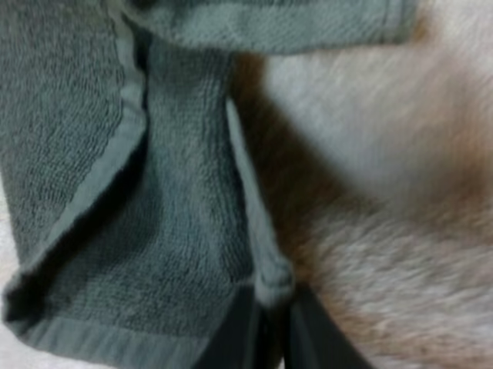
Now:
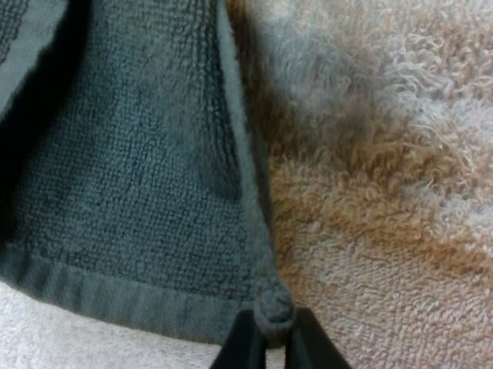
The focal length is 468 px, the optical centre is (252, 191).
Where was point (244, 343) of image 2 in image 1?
on the gripper
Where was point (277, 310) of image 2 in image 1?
on the gripper
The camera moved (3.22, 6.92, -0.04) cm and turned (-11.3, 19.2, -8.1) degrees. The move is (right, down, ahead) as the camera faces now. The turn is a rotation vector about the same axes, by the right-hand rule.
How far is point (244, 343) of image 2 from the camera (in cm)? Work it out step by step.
Match in image 1: it moves with the camera, so can't triangulate
Estimated depth ~ 7.0 cm
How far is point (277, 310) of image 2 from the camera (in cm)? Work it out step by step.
Match in image 1: it moves with the camera, so can't triangulate
Estimated depth ~ 8.0 cm
